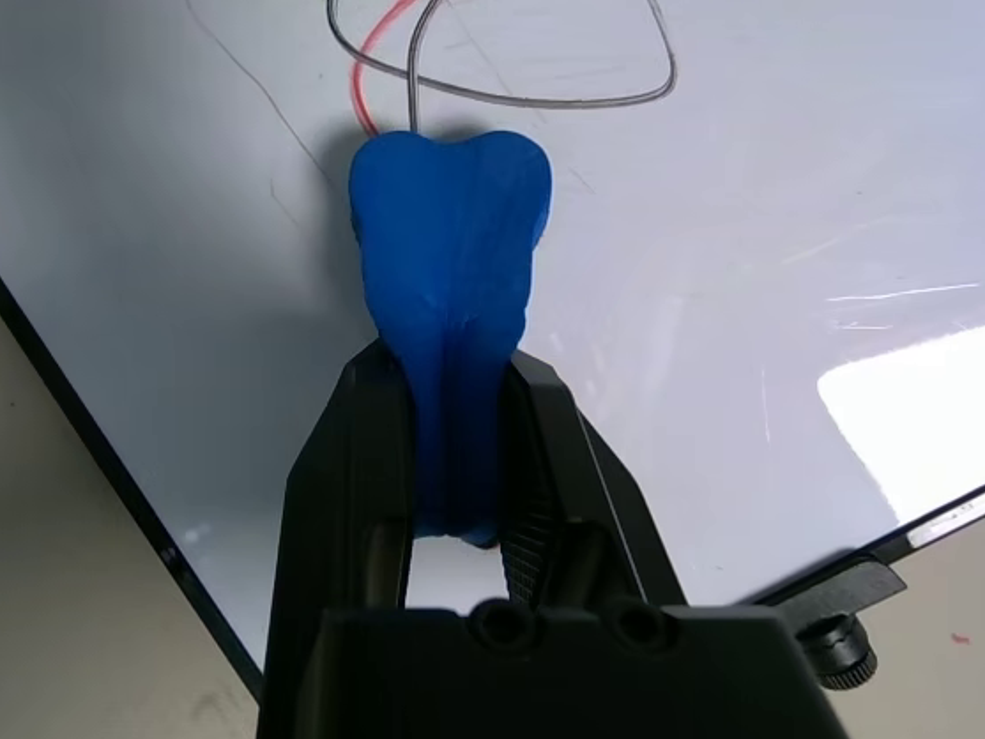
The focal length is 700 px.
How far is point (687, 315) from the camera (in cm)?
15.7
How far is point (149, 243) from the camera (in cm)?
15.7
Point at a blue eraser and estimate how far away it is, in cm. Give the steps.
Position in the image: (450, 241)
Edges: (450, 142), (450, 533)
Size in the image = 533 - 142 = 391 px
Physical size ≈ 7.2 cm
Depth = focal length * physical size / size in the image = 700 * 7.2 / 391 = 12.9 cm
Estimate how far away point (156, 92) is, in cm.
15.4
